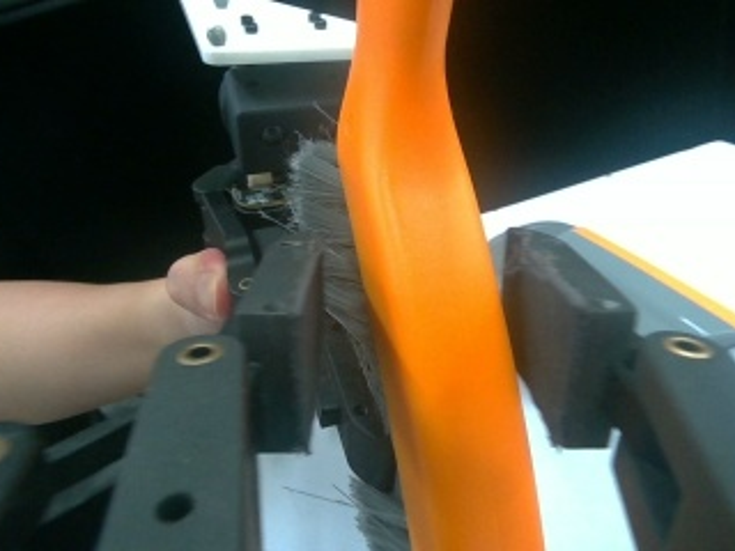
**Question:** Based on this photo, what's the distance between the point at (391, 249) and the handle at (432, 345)? Roughly is fine.
**Answer:** 0.02 m.

**Question:** Which is closer to the camera if you compare the handle at (432, 345) and the point at (729, 228)?
**Answer:** The handle at (432, 345).

**Question:** Out of the point at (545, 30) and the point at (444, 373), which is closer in?
**Answer:** The point at (444, 373).

**Question:** How far does the camera sit from the point at (428, 297)? Roughly is fine.
**Answer:** 0.09 m.

